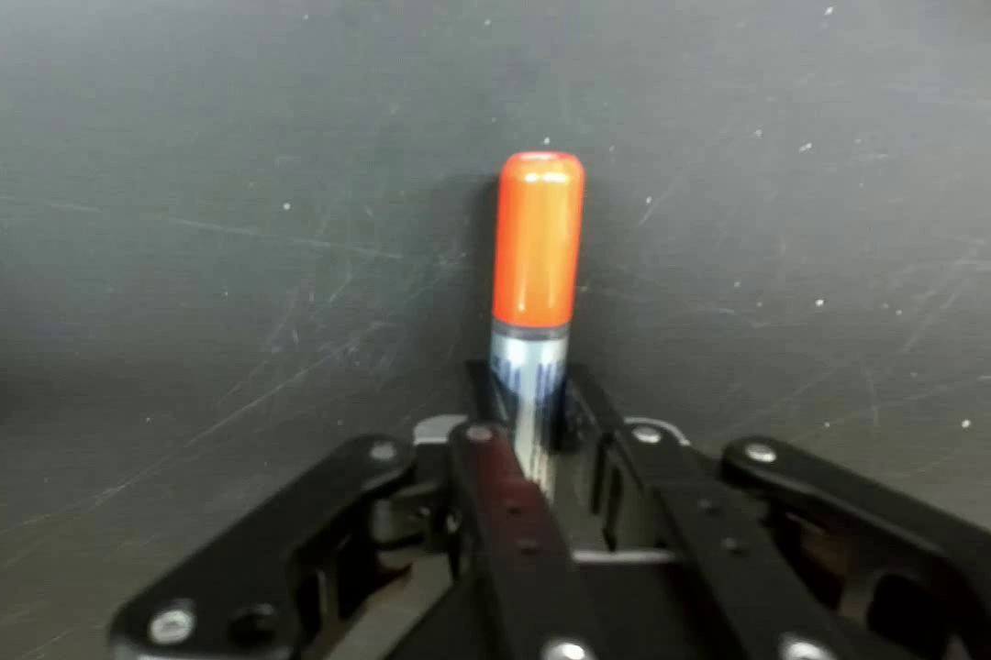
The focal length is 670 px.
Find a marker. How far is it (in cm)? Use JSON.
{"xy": [534, 313], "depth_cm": 15.1}
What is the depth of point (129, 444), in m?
0.19
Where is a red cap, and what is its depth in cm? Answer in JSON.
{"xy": [540, 241], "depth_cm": 14.6}
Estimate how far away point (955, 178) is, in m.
0.16
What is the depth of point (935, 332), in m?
0.17
